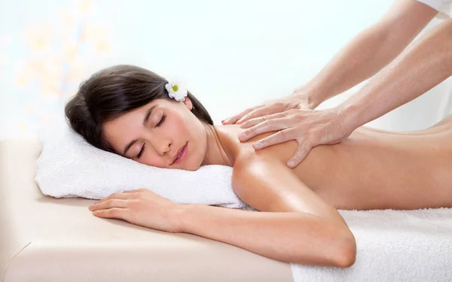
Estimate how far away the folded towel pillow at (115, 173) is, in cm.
167.2
